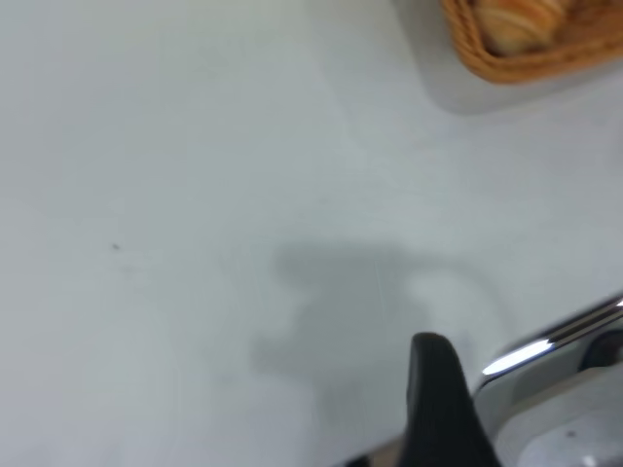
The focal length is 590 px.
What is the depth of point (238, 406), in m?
0.463
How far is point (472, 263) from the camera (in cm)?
44.9
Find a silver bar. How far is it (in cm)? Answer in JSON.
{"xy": [547, 336], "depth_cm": 44.6}
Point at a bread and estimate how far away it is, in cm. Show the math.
Position in the image: (521, 19)
Opposite edges: (481, 28), (558, 28)
Size in pixels = 558 - 481 = 77 px
Physical size ≈ 5.4 cm
Distance = focal length × physical size / size in pixels = 590 × 5.4 / 77 = 41.4 cm
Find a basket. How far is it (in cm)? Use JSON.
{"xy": [525, 68], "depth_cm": 38.6}
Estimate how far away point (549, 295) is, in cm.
44.6
